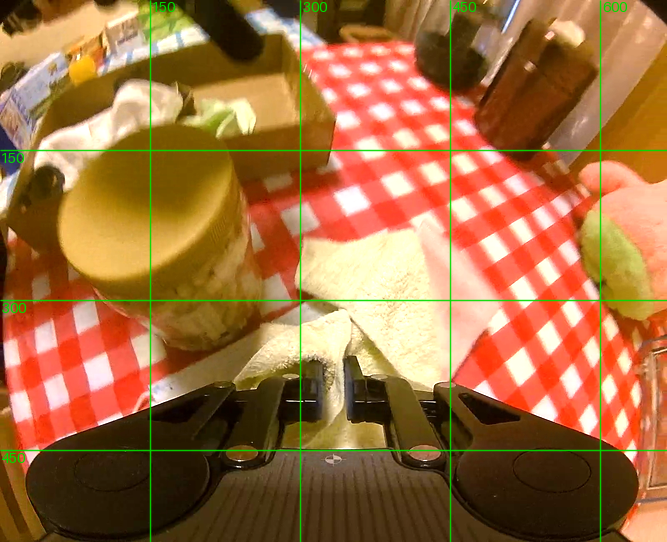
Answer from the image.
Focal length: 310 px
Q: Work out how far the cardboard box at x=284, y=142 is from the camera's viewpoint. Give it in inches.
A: 9.8 in from the camera.
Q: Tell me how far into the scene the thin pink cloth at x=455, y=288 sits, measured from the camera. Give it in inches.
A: Roughly 7.8 in.
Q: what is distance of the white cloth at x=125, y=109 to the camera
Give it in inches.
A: About 8.5 in.
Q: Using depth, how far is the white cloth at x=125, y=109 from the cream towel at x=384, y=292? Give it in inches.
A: The distance is about 11.6 in.
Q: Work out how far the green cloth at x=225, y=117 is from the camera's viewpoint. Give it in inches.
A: I'd estimate 9.7 in.
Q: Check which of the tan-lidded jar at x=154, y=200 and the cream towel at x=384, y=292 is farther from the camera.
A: The cream towel, it's more distant.
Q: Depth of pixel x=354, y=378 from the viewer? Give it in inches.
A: Approximately 4.2 in.
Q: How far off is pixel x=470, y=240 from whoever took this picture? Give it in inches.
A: That's 11.0 in.
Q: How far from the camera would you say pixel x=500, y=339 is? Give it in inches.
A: 9.5 in from the camera.
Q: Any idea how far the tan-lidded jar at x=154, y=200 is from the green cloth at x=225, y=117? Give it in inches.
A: Roughly 7.7 in in a straight line.
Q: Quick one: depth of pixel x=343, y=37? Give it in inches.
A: I'd say 55.3 in.
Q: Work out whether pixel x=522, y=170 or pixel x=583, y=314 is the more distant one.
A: Pixel x=522, y=170 is the more distant one.
